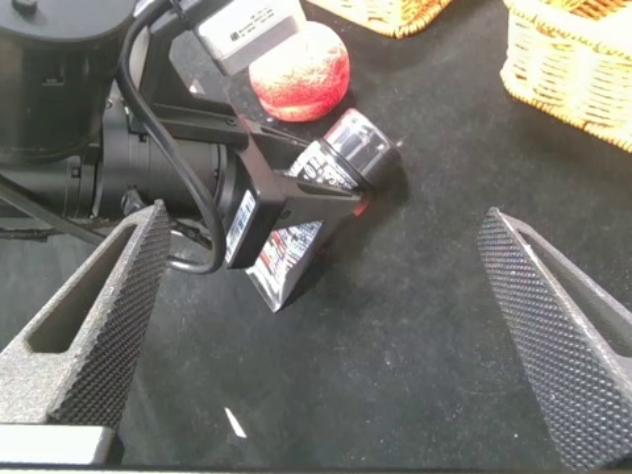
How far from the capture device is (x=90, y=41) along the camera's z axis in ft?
0.434

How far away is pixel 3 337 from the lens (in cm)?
35.8

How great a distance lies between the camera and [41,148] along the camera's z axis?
156 millimetres

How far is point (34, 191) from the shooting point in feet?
0.570

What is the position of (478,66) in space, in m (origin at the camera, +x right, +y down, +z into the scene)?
(0.112, -0.117, 0.301)

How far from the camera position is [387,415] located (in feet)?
0.747

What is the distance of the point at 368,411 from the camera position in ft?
0.761

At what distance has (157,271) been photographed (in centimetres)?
12.2

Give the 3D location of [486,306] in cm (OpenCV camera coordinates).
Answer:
(9.1, 3.7, 23.4)

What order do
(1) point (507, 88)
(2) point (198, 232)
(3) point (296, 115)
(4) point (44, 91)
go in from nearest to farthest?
1. (4) point (44, 91)
2. (2) point (198, 232)
3. (1) point (507, 88)
4. (3) point (296, 115)

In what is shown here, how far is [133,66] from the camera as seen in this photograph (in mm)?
174

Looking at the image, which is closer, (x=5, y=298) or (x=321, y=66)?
(x=321, y=66)

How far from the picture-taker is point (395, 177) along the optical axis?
0.942 ft

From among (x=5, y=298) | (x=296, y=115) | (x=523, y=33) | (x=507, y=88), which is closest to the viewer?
(x=523, y=33)

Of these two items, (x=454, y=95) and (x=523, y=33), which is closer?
(x=523, y=33)

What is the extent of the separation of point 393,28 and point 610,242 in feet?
0.718

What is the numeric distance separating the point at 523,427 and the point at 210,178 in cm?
19.2

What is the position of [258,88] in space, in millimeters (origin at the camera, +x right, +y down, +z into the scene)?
(-41, -107, 307)

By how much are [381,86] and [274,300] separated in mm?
179

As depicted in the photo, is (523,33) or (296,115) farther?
(296,115)

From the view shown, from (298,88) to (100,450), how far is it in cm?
26.7

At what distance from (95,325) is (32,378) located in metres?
0.016

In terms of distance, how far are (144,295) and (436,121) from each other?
24.0 centimetres
